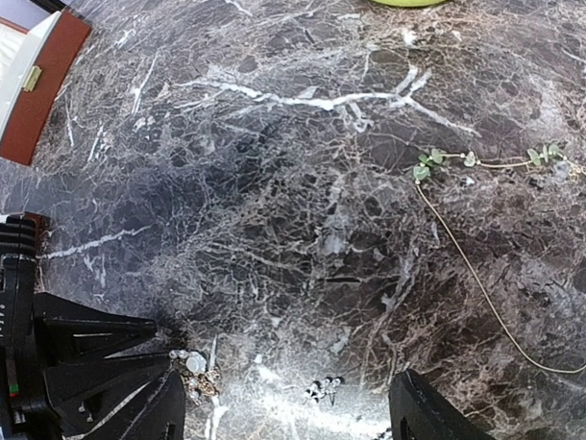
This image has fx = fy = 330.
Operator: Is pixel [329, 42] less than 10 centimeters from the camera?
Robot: No
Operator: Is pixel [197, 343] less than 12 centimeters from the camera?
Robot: No
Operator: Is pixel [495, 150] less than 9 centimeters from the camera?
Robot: No
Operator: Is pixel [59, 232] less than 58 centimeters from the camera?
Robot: Yes
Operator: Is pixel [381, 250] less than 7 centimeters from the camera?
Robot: No
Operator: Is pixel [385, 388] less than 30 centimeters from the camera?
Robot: Yes
